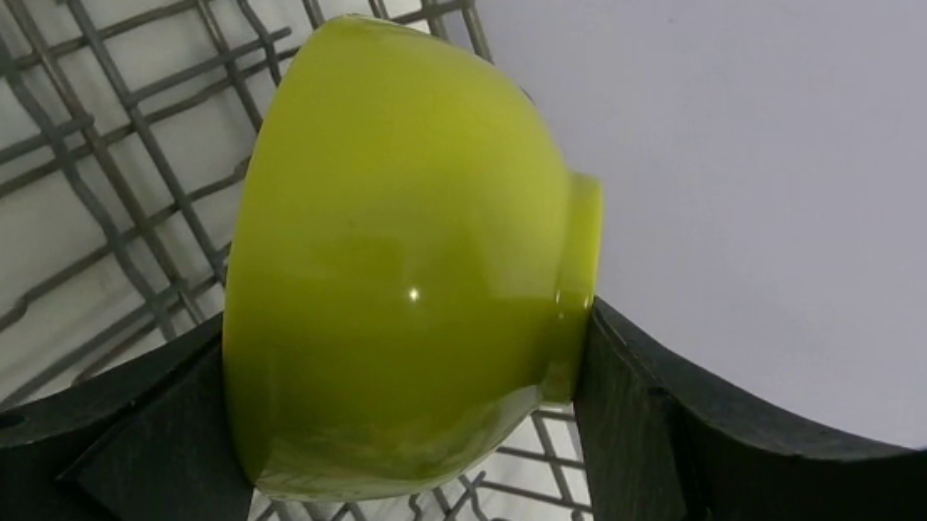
The width across the bowl works out to 6.4 cm.
The image puts the bowl at a depth of 10.5 cm.
